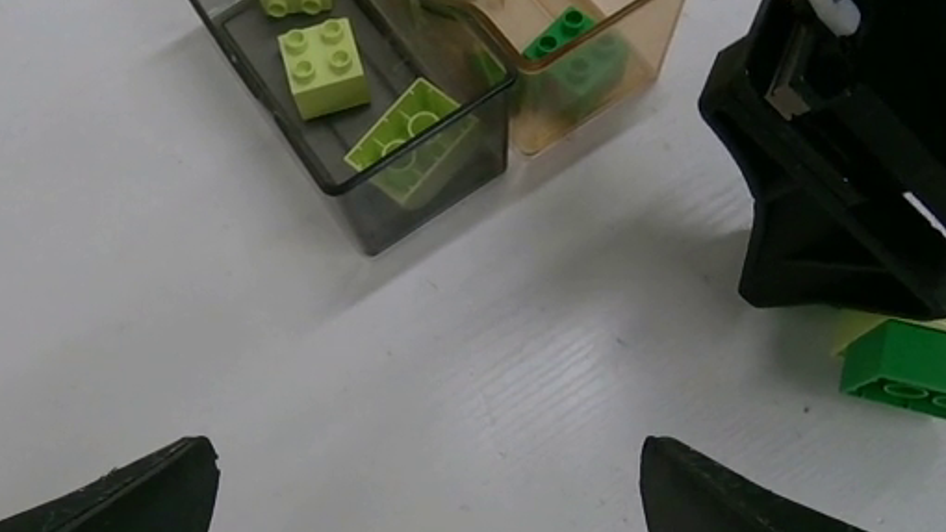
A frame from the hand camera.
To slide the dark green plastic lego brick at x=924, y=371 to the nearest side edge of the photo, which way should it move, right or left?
Right
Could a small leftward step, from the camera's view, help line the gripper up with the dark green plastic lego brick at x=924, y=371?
No
